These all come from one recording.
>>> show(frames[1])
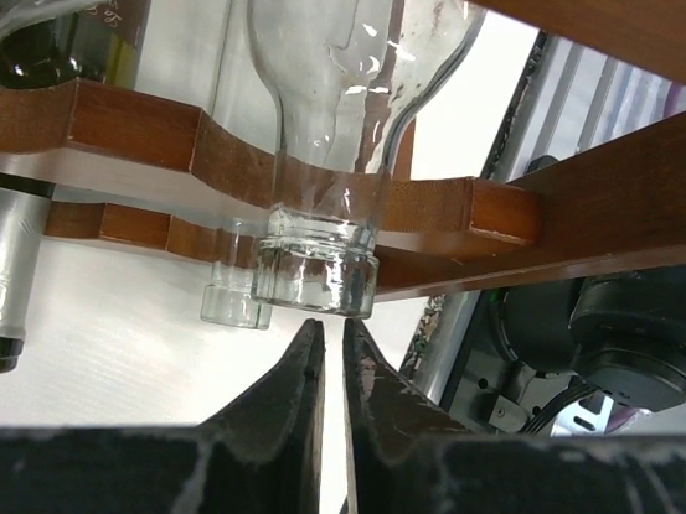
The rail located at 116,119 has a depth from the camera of 11.7 cm.
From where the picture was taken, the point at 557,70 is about 35.9 cm away.
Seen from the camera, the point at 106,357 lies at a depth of 24.1 cm.
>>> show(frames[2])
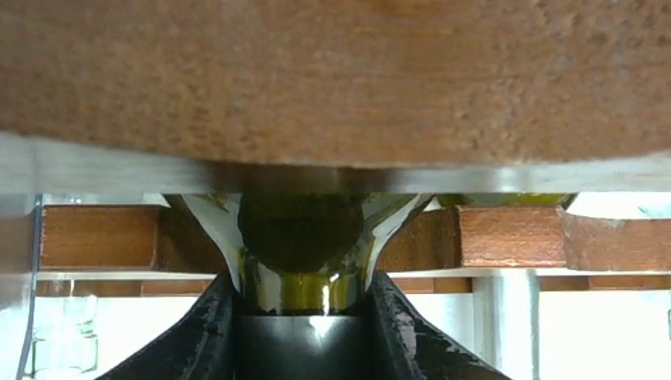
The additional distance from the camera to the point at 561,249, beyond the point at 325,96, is 10.6 cm.
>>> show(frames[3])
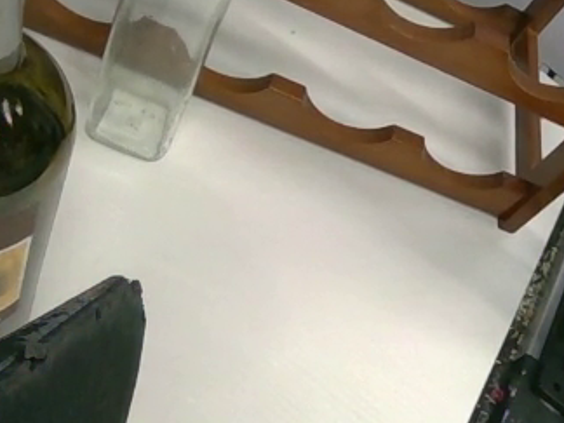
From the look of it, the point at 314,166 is 55.3 cm from the camera.
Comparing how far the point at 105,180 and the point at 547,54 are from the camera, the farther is the point at 547,54.
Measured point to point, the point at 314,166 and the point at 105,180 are 15.0 cm apart.
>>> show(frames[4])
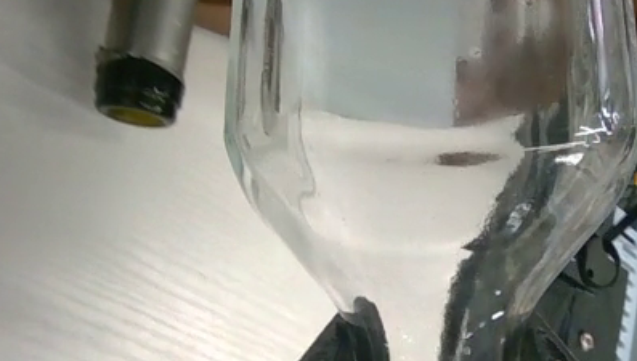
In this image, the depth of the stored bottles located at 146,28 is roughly 25.5 cm.
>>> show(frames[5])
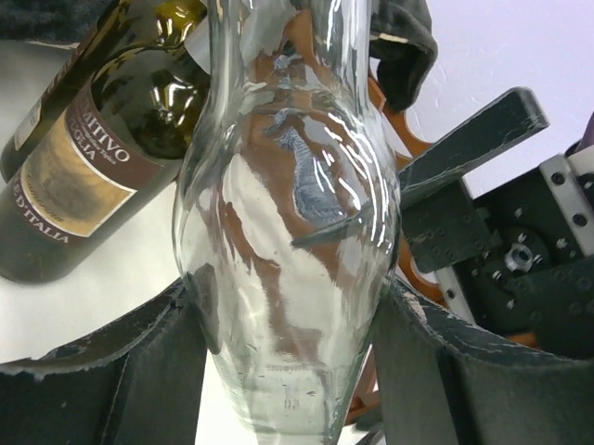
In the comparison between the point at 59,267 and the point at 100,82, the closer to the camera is the point at 100,82.
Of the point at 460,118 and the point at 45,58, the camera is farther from the point at 460,118.
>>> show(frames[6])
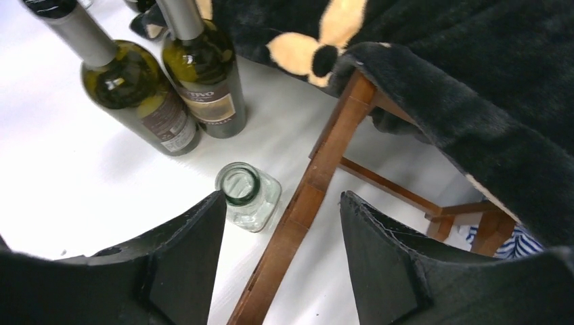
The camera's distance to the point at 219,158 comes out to 45.9 cm.
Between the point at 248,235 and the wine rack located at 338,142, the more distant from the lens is the point at 248,235.
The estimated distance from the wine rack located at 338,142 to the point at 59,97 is 48.3 cm.
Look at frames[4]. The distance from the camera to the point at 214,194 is 29.9 cm.
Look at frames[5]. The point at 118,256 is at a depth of 38.2 cm.
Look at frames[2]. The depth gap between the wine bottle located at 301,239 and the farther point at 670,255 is 6.6 cm.
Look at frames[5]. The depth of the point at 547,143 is 65.9 cm.
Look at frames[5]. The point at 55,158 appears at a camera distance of 23.0 cm.
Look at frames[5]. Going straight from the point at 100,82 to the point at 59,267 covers 15.0 cm.
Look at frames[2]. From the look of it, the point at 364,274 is 11.8 cm from the camera.
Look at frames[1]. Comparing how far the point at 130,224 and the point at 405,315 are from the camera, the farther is the point at 405,315.
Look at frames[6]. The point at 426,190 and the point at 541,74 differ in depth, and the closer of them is the point at 541,74.
